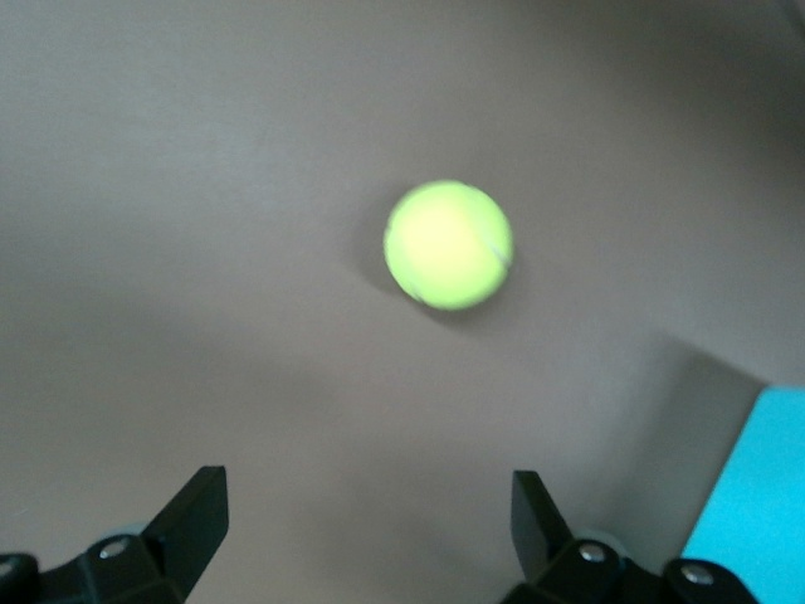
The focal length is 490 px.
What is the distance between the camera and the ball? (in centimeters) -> About 25.0 centimetres from the camera.
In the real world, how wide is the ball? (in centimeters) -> Around 7.2 centimetres, I'd say.
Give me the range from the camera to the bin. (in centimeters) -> Depth: 25.1 centimetres.
